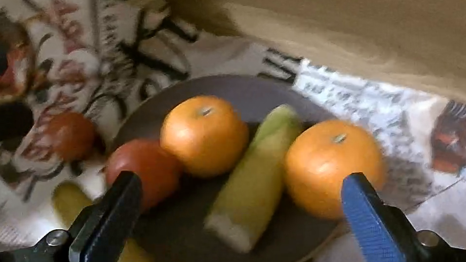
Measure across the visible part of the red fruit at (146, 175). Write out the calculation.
Real span ≈ 4.6 cm
Endpoints: (117, 148), (169, 196)
Apparent span = √((169 − 117)² + (196 − 148)²) = 71 px
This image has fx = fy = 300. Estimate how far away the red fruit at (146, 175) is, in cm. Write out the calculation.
Distance from the camera = focal length × real span ÷ apparent span = 300 × 4.6 ÷ 71 = 19.4 cm
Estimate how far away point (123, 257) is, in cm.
13.6
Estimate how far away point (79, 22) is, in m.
0.263
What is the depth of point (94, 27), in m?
0.264
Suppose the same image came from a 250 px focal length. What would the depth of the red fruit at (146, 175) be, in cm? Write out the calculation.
Distance from the camera = focal length × real span ÷ apparent span = 250 × 4.6 ÷ 71 = 16.2 cm
